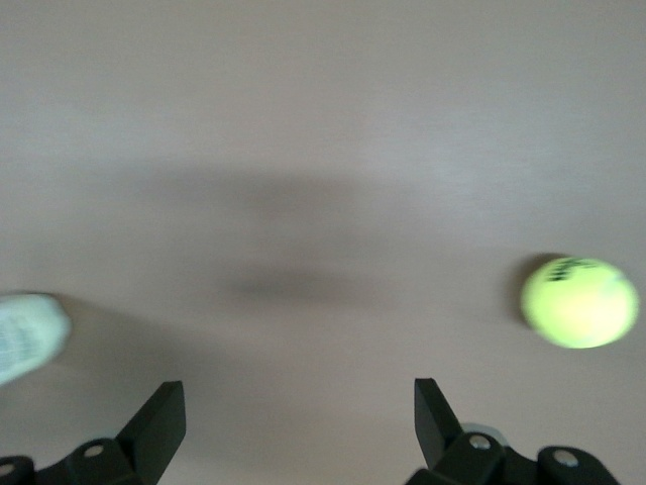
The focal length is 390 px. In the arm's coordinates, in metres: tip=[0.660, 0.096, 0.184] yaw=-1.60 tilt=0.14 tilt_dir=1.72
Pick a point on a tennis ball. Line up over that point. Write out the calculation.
Tennis ball: pixel (579, 302)
Where the gripper would land: (340, 282)
Gap right in the picture ≈ 0.173 m
Gap up in the picture ≈ 0.002 m
Picture right, in the arm's axes = (cos(yaw), sin(yaw)) = (cos(-1.60), sin(-1.60)) = (-0.029, -1.000)
Picture up, in the arm's axes = (-sin(yaw), cos(yaw)) = (1.000, -0.029)
Move = gap right × picture right + gap up × picture up = 0.173 × (-0.029, -1.000) + 0.002 × (1.000, -0.029) = (-0.003, -0.173) m
Goal = tip + move = (0.660, 0.096) + (-0.003, -0.173) = (0.657, -0.077) m
Length of the move = √((-0.003)² + (-0.173)²) = 0.173 m
Already lined up (within 0.02 m)? 0.173 ≥ 0.02, so no
